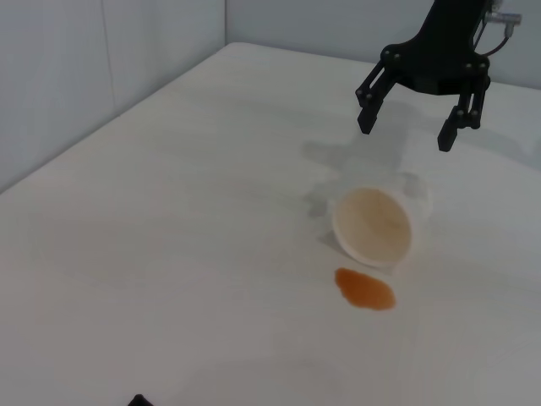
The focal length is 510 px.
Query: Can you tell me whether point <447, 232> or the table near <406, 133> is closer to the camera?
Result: Point <447, 232> is closest.
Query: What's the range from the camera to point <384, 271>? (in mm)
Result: Maybe 438 mm.
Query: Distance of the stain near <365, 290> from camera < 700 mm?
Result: yep
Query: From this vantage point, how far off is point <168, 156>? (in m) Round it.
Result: 0.58 m.
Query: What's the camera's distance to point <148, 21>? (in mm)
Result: I'd estimate 681 mm.
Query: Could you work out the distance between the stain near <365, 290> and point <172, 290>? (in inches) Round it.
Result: Approximately 6 in.
